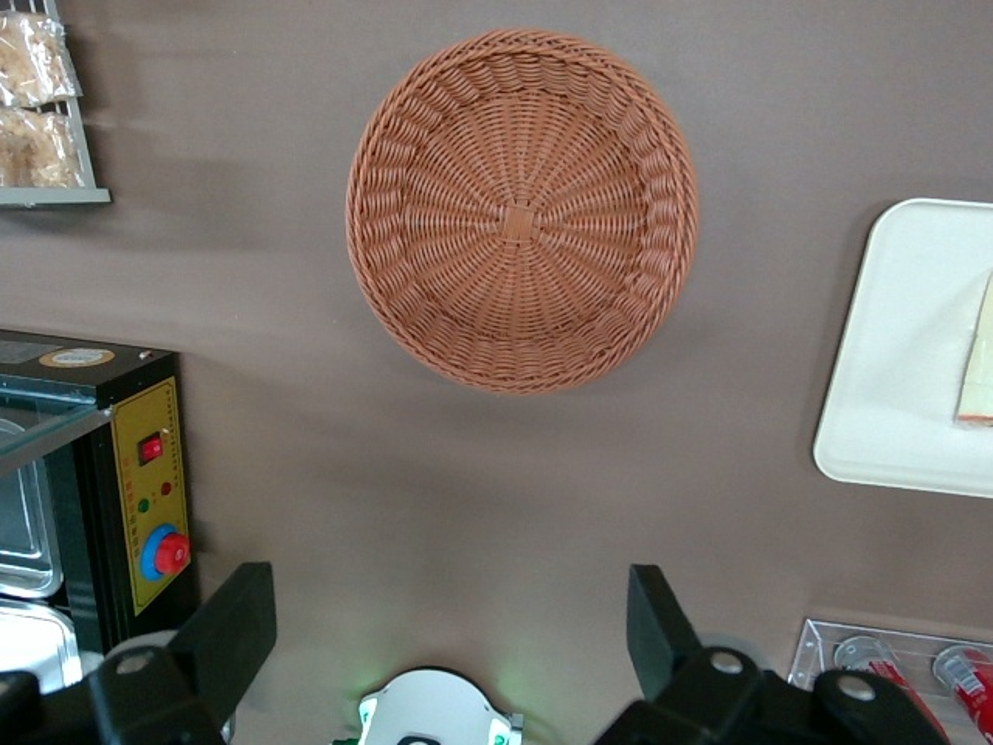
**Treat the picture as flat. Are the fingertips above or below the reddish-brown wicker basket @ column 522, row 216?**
below

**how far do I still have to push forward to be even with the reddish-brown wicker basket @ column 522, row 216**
approx. 40.0 cm

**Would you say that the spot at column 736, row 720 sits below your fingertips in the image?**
yes

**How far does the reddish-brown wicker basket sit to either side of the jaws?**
3.3 cm right

